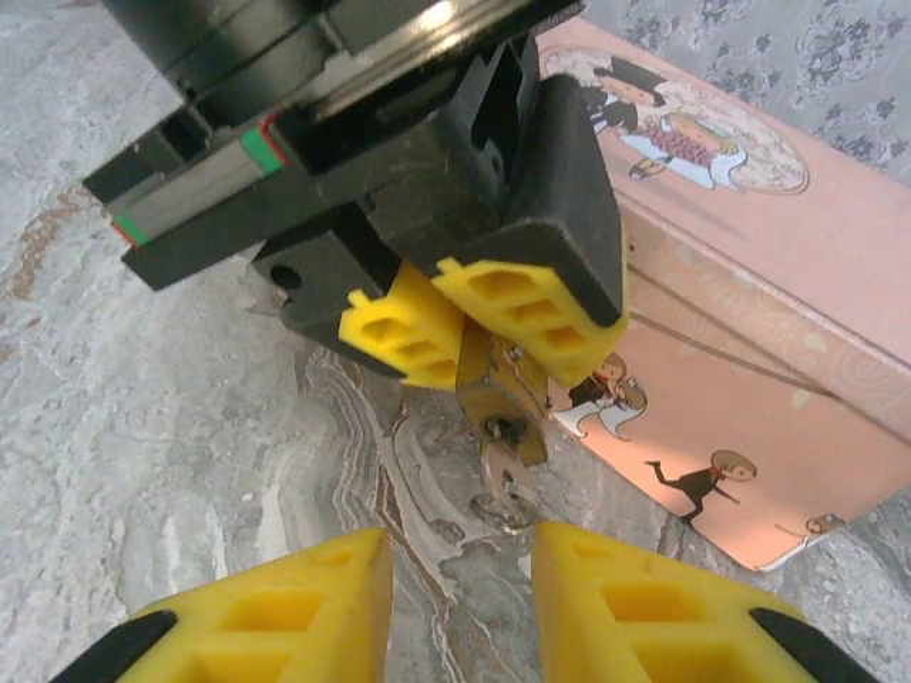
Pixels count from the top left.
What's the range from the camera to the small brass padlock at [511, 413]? It's roughly 107 millimeters from the lens.
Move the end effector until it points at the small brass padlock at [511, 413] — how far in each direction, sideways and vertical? That's 9 millimeters to the right and 13 millimeters up.
